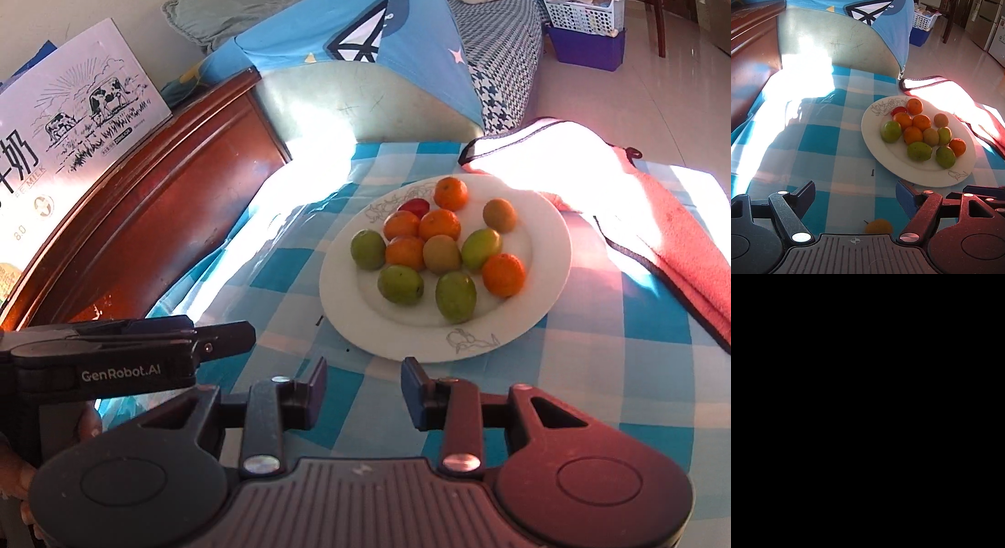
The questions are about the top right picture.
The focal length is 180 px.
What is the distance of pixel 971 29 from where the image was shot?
109.35 inches

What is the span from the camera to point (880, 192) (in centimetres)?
22.9

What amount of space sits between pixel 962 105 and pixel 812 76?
1.134 feet

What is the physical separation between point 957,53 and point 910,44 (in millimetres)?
674

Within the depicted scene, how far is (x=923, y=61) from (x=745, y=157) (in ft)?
4.856

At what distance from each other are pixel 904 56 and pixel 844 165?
315mm

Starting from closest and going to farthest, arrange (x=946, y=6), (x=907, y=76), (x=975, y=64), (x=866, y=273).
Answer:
1. (x=866, y=273)
2. (x=907, y=76)
3. (x=975, y=64)
4. (x=946, y=6)

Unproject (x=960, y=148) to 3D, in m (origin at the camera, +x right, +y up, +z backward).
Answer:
(0.149, -0.017, -0.270)

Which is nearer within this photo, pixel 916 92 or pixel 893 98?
pixel 893 98

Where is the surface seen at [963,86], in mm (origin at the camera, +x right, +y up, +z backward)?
(738, 385, -1243)

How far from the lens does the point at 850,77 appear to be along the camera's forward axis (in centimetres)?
40.9

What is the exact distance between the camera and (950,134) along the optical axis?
11.25 inches

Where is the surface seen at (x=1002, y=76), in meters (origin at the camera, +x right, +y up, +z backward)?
(1.690, 0.756, -1.763)

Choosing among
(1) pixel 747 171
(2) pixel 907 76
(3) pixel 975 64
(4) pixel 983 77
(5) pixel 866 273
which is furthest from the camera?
(3) pixel 975 64

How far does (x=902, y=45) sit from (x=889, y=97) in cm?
14.6

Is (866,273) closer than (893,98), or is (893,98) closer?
(866,273)

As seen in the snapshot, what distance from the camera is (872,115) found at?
0.309 metres

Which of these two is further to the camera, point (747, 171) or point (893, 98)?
point (893, 98)

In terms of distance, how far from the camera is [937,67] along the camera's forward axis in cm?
135.9

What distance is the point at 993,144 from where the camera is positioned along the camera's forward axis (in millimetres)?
318

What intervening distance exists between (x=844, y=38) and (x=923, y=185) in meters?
0.347

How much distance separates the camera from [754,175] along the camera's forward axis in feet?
0.701

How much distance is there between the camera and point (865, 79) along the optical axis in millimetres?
409
